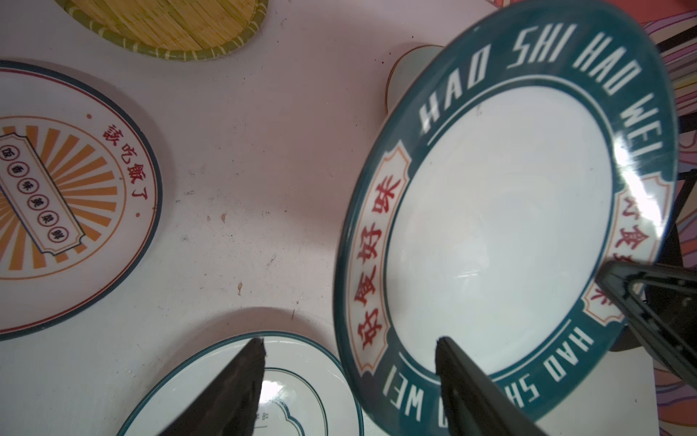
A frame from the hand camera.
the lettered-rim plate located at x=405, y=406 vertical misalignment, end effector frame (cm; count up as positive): -3.5
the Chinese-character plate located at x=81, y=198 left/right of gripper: left
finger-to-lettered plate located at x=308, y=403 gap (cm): 18.5
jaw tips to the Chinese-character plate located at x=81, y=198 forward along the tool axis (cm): 11.1
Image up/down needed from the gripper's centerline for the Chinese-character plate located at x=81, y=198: up
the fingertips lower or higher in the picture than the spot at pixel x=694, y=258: lower
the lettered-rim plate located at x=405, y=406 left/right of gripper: right
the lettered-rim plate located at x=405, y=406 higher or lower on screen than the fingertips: lower
